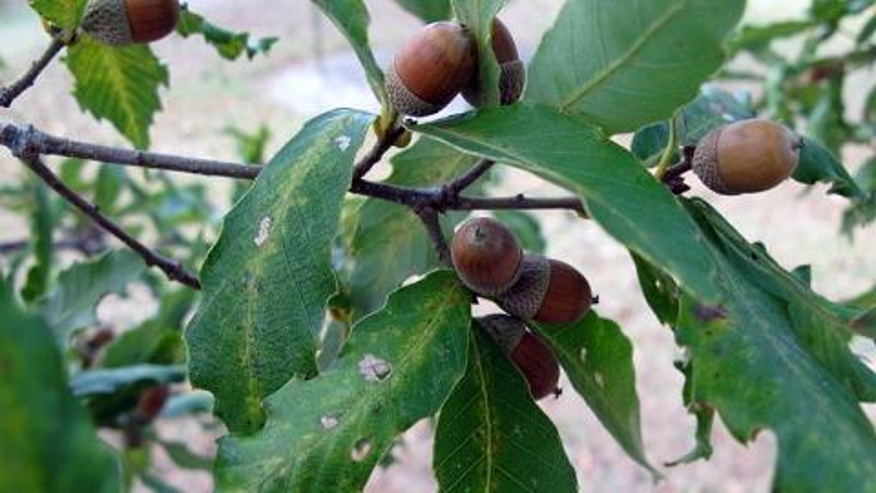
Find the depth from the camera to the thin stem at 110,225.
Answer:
Approximately 345 mm.
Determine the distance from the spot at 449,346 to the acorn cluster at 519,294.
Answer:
Approximately 25 mm.
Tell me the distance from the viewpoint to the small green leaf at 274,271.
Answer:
Approximately 281 mm.
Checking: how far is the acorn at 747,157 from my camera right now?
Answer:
Approximately 282 mm.
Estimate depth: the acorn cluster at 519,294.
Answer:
Approximately 304 mm.
